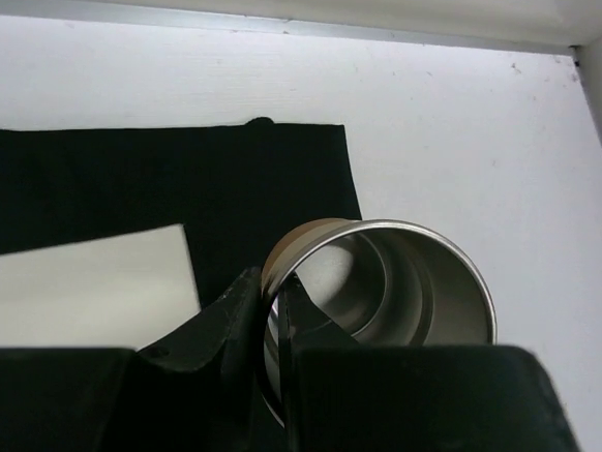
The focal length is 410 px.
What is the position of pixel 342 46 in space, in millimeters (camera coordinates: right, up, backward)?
(40, 171, -385)

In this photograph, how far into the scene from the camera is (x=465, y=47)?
0.454m

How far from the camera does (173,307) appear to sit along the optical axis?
0.854ft

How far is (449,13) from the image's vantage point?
43.7cm

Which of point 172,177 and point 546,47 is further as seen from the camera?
point 546,47

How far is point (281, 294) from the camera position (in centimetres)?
11.0

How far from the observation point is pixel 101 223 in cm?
26.6

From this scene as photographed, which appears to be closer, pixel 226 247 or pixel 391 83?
pixel 226 247

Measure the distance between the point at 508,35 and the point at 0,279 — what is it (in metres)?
0.565

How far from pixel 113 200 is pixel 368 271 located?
192 mm

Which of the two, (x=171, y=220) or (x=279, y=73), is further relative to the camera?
(x=279, y=73)

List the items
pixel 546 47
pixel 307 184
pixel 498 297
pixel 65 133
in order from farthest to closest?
1. pixel 546 47
2. pixel 498 297
3. pixel 307 184
4. pixel 65 133

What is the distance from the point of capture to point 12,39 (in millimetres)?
282

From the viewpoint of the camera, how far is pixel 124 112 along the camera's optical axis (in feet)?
0.974

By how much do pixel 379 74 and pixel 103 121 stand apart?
0.252 meters

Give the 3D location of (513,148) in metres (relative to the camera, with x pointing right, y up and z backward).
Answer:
(0.230, 0.084, -0.441)

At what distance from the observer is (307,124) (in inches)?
13.42

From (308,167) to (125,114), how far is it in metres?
0.145

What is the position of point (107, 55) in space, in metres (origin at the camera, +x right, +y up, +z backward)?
(-0.148, 0.130, -0.303)

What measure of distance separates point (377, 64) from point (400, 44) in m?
0.042

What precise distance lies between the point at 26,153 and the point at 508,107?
46.3 centimetres

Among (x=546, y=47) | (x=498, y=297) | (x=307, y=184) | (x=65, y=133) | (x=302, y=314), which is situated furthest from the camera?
(x=546, y=47)

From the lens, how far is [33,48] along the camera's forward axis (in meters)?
0.286
